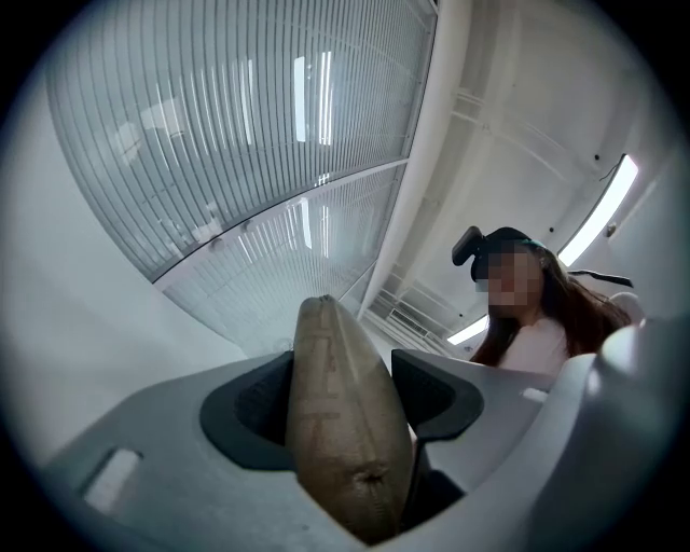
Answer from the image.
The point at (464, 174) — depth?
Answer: Approximately 162 cm.
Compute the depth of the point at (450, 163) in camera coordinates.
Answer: Approximately 165 cm.
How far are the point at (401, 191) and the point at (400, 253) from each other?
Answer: Approximately 196 cm.
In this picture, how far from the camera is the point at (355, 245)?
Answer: Approximately 121 cm.
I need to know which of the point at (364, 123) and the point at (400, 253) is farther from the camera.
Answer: The point at (400, 253).
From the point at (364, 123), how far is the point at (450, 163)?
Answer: Approximately 183 cm.
